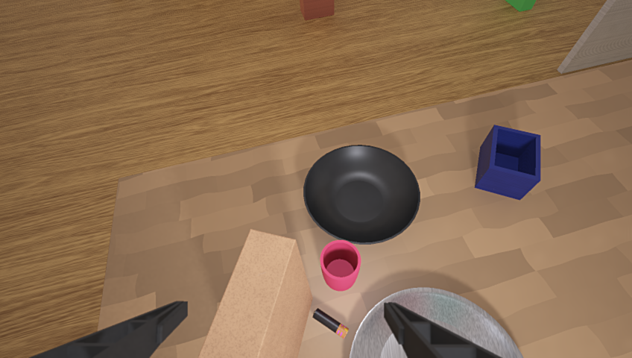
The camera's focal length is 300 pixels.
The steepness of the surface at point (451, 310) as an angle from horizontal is 21 deg.
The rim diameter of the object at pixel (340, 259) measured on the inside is 46mm.
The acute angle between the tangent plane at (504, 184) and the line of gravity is 0 deg.
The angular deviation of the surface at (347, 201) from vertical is 90 deg.
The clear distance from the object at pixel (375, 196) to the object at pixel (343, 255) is 9mm.
